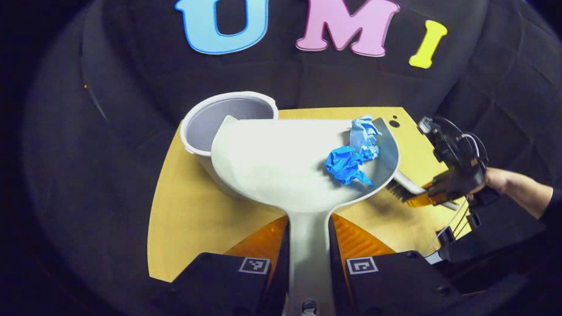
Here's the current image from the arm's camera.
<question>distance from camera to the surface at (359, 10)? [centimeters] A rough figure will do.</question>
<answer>42 centimeters</answer>
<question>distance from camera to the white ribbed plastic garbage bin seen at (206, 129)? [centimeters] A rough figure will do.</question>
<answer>50 centimeters</answer>
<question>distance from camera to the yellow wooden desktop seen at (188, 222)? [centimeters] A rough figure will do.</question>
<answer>49 centimeters</answer>
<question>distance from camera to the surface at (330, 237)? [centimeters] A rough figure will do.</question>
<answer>10 centimeters</answer>
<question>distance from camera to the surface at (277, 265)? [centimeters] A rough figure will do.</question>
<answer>8 centimeters</answer>
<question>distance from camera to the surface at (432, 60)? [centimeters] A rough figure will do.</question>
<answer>56 centimeters</answer>
